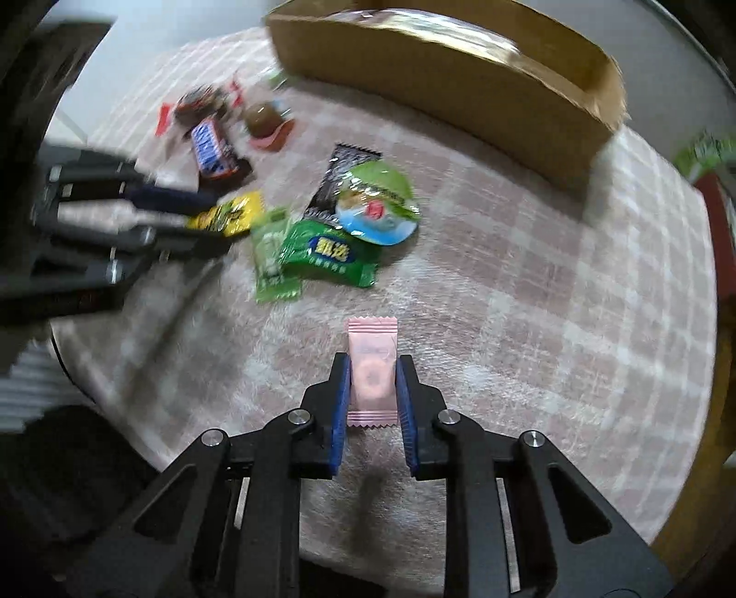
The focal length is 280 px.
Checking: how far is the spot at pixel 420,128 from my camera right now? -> Maybe 0.161m.
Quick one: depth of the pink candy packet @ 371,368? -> The depth is 0.118m.
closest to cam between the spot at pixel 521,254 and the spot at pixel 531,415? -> The nearer one is the spot at pixel 531,415.
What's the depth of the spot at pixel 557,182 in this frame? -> Depth: 0.143m.
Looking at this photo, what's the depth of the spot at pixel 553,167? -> About 0.135m from the camera.
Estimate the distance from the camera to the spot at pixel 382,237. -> Roughly 0.126m.
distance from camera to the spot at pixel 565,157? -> 0.121m or so.
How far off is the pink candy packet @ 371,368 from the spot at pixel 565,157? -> Best guess: 0.157m.
